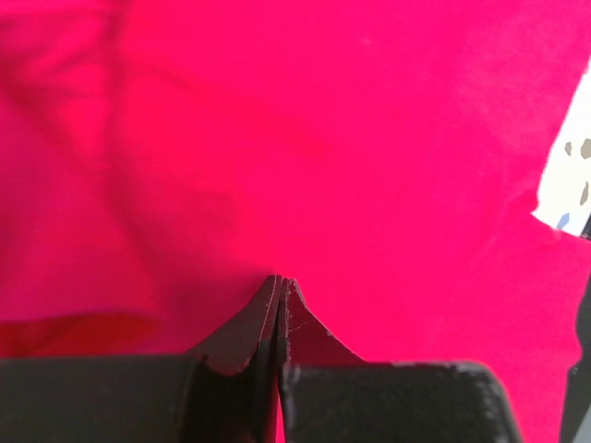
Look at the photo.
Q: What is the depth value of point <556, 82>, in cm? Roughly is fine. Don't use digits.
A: Twenty-one centimetres.
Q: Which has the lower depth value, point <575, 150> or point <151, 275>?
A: Point <151, 275>.
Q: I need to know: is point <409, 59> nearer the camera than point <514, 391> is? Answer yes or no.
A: Yes.
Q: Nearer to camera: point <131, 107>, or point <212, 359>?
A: Point <212, 359>.
